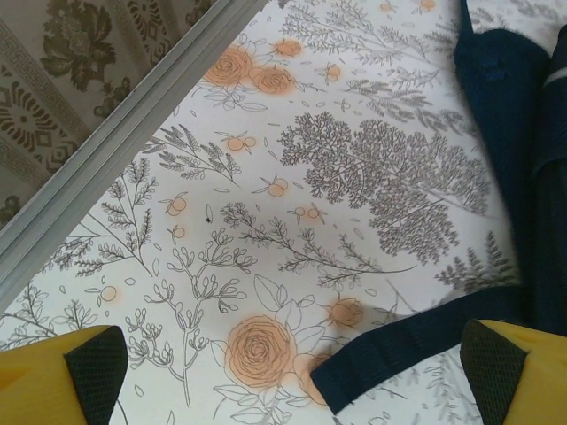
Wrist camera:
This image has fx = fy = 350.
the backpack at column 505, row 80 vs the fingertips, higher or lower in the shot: Higher
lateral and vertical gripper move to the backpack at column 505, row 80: Right: 165 millimetres and up: 49 millimetres
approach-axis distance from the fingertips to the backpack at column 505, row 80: 210 millimetres
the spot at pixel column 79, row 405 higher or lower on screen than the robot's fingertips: Lower
